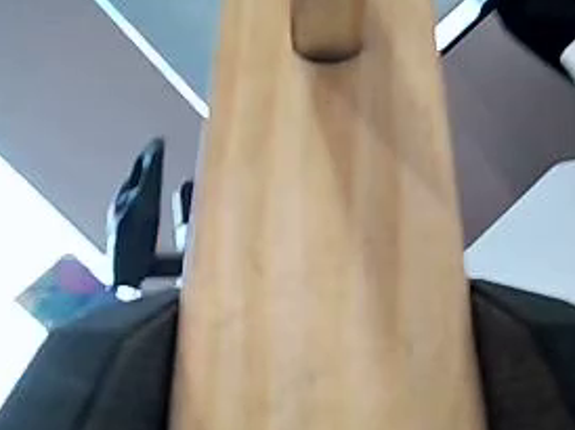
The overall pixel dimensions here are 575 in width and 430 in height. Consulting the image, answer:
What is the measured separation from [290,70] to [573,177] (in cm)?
86.2

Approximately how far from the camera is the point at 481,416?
0.254 ft

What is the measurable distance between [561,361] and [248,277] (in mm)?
41

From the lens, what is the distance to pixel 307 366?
0.261 ft

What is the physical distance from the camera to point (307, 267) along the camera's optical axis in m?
0.087

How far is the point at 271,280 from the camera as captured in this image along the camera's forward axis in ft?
0.283

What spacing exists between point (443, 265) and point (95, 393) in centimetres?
4.9

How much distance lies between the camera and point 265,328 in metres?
0.083

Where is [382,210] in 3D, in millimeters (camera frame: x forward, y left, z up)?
(91, -14, 0)

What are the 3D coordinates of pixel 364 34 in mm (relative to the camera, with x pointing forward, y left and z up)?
(104, -12, 28)

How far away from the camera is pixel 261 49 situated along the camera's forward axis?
108 millimetres

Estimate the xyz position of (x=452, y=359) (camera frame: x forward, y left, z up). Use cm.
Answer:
(8.0, -2.1, -1.9)

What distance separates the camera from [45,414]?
6.3 centimetres

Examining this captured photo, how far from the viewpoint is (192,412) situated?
7.8 centimetres

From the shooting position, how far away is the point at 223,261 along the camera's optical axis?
8.9 cm
